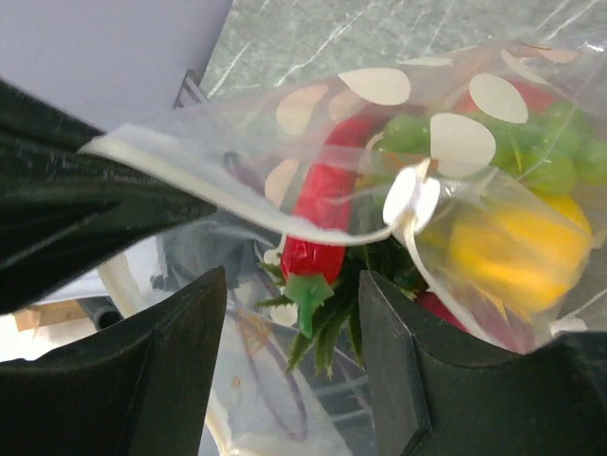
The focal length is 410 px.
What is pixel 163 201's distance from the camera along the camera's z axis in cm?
13.4

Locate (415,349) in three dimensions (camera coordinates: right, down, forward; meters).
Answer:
(0.021, 0.022, 0.075)

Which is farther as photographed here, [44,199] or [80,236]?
[80,236]

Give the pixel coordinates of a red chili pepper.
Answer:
(326, 203)

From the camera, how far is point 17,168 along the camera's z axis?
0.321ft

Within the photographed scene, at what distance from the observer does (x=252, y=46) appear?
1.630ft

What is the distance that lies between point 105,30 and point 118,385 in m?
0.545

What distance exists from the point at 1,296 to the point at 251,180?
86 mm

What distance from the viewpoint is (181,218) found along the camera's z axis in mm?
147

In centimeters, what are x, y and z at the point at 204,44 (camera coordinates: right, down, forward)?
(-13.9, -25.7, 57.4)

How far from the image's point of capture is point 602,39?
0.255 metres

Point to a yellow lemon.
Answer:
(517, 247)

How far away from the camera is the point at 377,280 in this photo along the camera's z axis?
126 mm

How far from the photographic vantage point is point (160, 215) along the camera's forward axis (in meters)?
0.141

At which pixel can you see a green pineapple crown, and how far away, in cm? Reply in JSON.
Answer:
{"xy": [326, 328], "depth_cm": 19.1}

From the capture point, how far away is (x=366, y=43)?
381 millimetres

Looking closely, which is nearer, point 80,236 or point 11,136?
point 11,136

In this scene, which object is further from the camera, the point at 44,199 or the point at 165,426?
the point at 44,199

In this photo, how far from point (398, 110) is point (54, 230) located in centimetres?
12.4

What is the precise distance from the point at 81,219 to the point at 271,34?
0.414m
